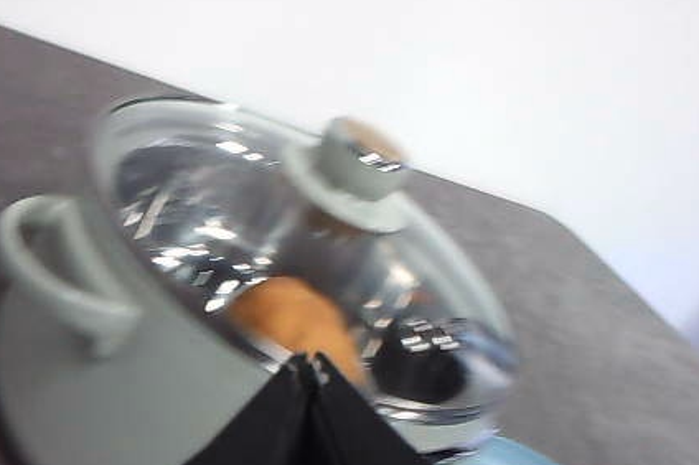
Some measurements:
distance from fingertips to the potato: 9 inches
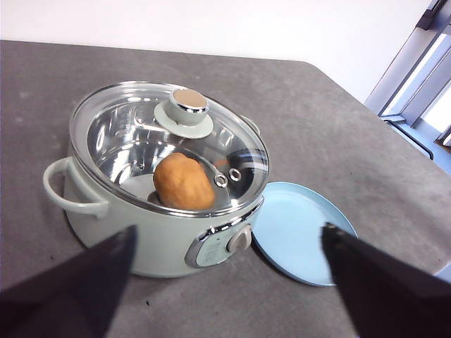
distance from fingertips to the tan-orange potato at <184, 183>: 10 inches
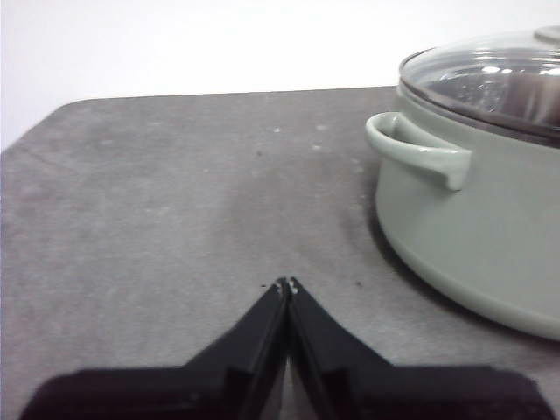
distance from fingertips to the steamer at <472, 220>: 6 inches
